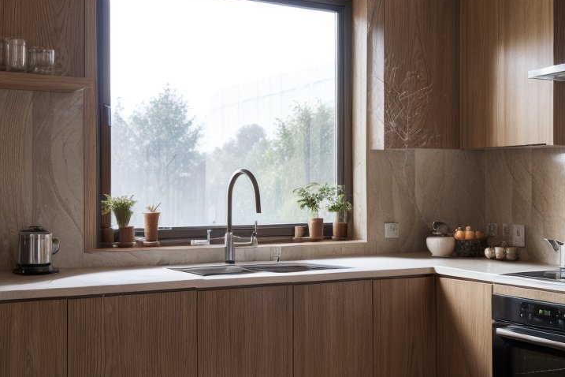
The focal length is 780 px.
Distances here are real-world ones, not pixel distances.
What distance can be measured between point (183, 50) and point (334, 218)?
116cm

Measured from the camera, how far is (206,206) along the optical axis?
13.0 ft

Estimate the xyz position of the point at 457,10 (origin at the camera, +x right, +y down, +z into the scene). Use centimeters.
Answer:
(99, -100, 435)

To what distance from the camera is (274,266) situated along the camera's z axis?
3.72m

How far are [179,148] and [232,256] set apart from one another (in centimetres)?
63

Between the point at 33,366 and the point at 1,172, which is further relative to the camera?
the point at 1,172

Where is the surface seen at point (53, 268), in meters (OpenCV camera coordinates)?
(-0.91, 0.33, 3.29)

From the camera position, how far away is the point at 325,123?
4320 mm

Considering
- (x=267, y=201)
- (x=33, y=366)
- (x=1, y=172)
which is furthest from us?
(x=267, y=201)

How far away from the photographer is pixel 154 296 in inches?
119

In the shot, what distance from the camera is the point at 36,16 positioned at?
3.46 m

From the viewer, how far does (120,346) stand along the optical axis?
2.95m

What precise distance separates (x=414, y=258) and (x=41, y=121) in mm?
1871

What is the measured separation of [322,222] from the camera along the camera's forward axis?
416cm

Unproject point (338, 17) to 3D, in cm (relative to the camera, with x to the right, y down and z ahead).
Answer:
(32, -94, 437)

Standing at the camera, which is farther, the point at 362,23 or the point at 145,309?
the point at 362,23

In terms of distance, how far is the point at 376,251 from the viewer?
4.20 m

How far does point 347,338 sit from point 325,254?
759 millimetres

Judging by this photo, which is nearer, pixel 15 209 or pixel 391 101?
pixel 15 209

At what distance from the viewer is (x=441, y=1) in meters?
4.33

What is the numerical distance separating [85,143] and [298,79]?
4.06 ft

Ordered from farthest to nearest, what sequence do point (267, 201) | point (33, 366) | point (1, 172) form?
point (267, 201), point (1, 172), point (33, 366)

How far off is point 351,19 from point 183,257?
1.65 m
